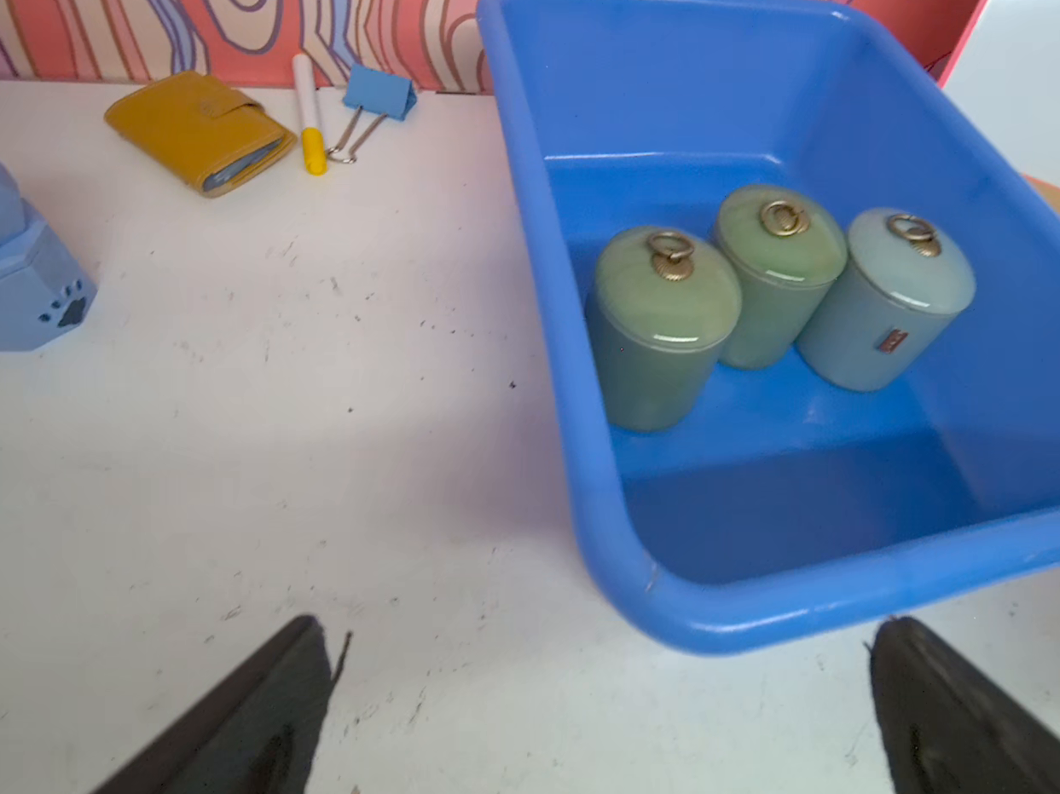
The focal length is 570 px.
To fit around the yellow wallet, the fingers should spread 4.1 inches.
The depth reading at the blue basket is 13.2 inches.
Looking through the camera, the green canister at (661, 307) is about 11.1 inches away.
